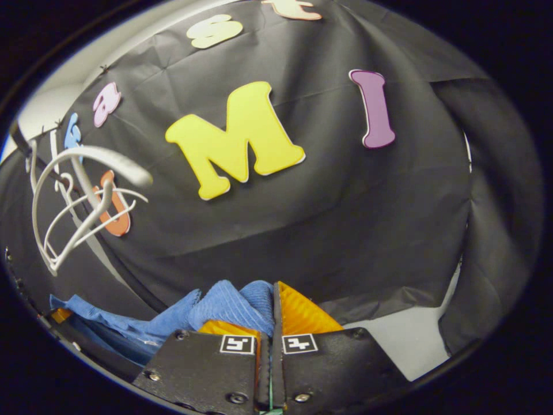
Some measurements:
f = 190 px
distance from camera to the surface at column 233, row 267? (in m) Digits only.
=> 0.63
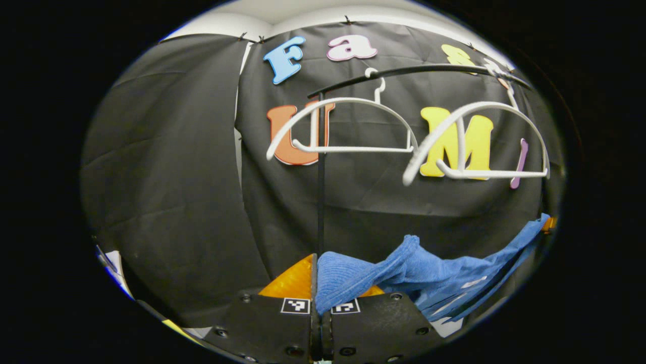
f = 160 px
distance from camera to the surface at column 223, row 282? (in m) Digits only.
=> 0.61
